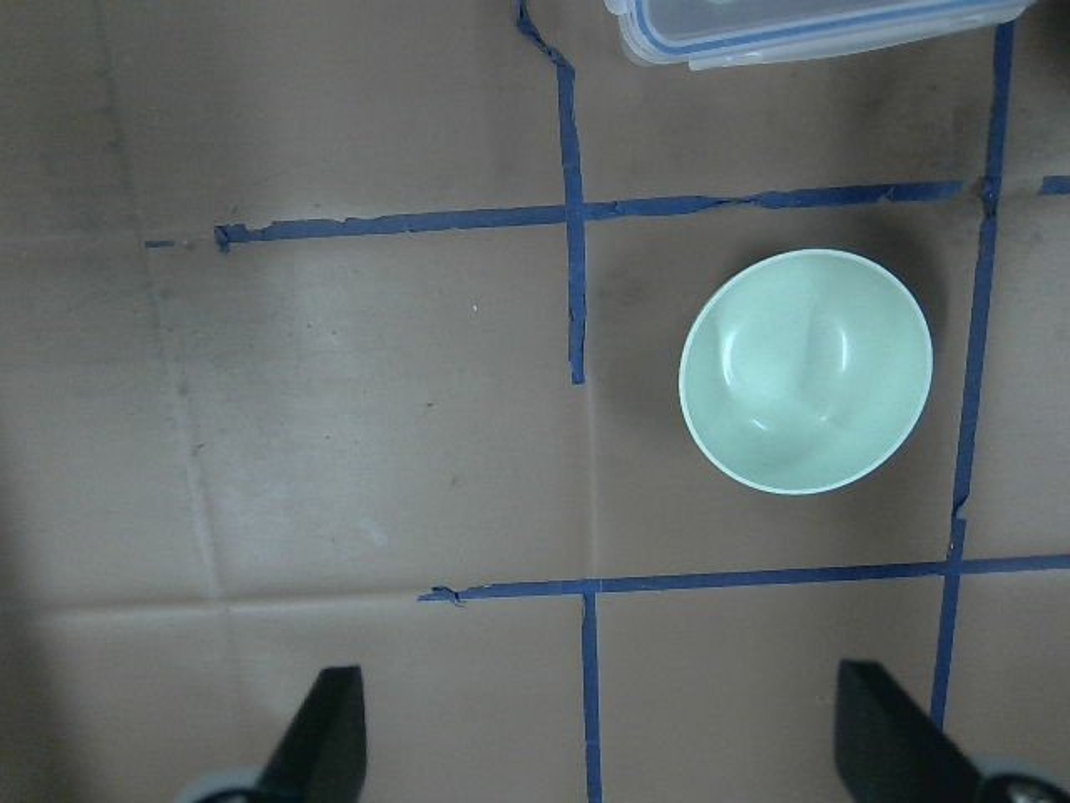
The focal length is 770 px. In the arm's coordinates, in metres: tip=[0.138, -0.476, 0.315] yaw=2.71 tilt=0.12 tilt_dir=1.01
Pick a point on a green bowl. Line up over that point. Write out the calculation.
Green bowl: pixel (806, 370)
Spot straight below the gripper: (567, 384)
Offset right in the picture: about 0.144 m
Offset up in the picture: about 0.007 m
Picture right, in the arm's axes = (cos(yaw), sin(yaw)) = (cos(2.71), sin(2.71)) = (-0.908, 0.418)
Picture up, in the arm's axes = (-sin(yaw), cos(yaw)) = (-0.418, -0.908)
Move = offset right * picture right + offset up * picture up = 0.144 * (-0.908, 0.418) + 0.007 * (-0.418, -0.908) = (-0.134, 0.054) m
New position = tip + move = (0.138, -0.476) + (-0.134, 0.054) = (0.004, -0.422) m
Distance to move = sqrt((-0.134)^2 + 0.054^2) = 0.144 m
Lined up before moving (within 0.02 m)? 0.144 >= 0.02, so no
